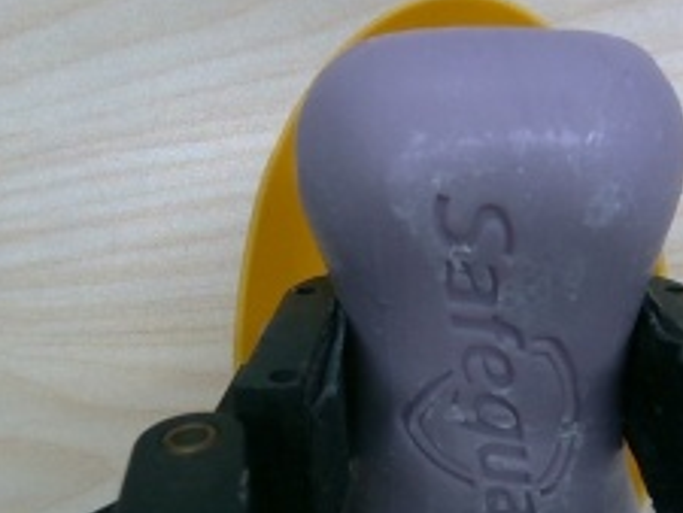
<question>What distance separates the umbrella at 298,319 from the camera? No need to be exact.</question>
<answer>Can't see any umbrella</answer>
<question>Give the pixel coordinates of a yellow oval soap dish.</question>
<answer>280,235</answer>
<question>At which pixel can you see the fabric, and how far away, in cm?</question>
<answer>No fabric in view</answer>
